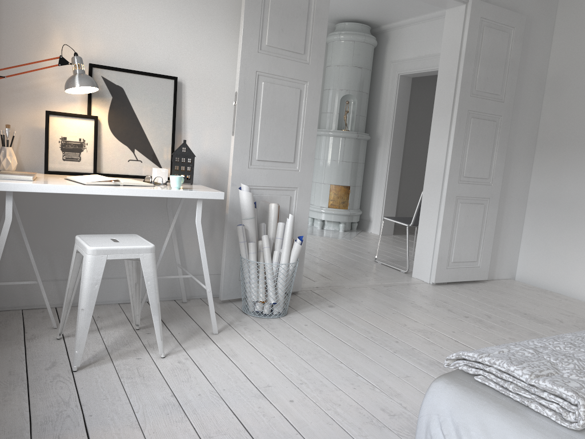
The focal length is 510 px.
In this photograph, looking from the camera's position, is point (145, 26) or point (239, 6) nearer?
point (145, 26)

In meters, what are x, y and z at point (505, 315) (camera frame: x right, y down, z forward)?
(1.53, 0.70, 3.64)

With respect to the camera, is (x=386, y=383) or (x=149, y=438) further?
(x=386, y=383)

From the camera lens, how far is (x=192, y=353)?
8.11 ft

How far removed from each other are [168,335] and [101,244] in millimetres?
678

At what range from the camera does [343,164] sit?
6.68 meters

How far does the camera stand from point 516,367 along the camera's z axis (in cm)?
112

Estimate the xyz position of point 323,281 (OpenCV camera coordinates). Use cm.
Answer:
(25, 52, 411)

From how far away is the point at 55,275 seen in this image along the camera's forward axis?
291 cm

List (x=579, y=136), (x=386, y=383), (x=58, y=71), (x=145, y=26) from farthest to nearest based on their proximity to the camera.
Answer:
1. (x=579, y=136)
2. (x=145, y=26)
3. (x=58, y=71)
4. (x=386, y=383)

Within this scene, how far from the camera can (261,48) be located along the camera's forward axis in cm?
316

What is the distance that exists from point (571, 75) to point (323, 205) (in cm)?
329

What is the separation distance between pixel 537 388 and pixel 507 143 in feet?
12.5

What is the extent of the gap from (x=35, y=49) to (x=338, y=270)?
2911 mm

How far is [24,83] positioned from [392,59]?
5072mm

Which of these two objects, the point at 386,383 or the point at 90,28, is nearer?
the point at 386,383

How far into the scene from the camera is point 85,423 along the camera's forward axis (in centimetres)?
180

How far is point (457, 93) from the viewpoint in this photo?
4124 mm

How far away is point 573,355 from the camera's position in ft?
4.05

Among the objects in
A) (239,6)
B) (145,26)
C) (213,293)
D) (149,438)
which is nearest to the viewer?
(149,438)

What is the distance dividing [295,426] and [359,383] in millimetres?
509

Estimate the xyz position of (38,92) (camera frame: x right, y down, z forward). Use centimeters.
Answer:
(-137, -67, 272)

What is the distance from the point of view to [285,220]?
3.49m
